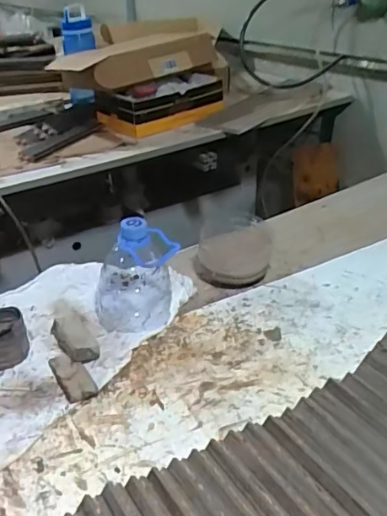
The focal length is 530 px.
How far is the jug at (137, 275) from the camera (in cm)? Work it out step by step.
Endpoints: (142, 217), (125, 333)
Physical size ≈ 14.4 cm
Apparent size = √((142 - 125)² + (333 - 217)²) = 117 px
Depth = focal length × physical size / apparent size = 530 × 14.4 / 117 = 65.2 cm
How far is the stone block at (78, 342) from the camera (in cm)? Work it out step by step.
Endpoints: (63, 316), (88, 362)
Physical size ≈ 6.3 cm
Apparent size = √((88 - 63)² + (362 - 316)²) = 52 px
Depth = focal length × physical size / apparent size = 530 × 6.3 / 52 = 64.2 cm
